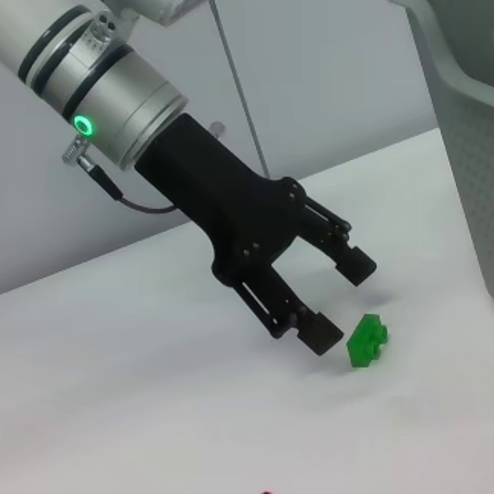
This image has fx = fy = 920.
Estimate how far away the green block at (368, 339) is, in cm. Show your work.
True size ≈ 3.0 cm
Edges: (352, 365), (380, 321)
Apparent size = √((380 - 352)² + (365 - 321)²) = 52 px
Distance from the camera = focal length × true size / apparent size = 920 × 3.0 / 52 = 53.1 cm
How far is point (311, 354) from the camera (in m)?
0.55
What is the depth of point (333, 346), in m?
0.52
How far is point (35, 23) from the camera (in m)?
0.52
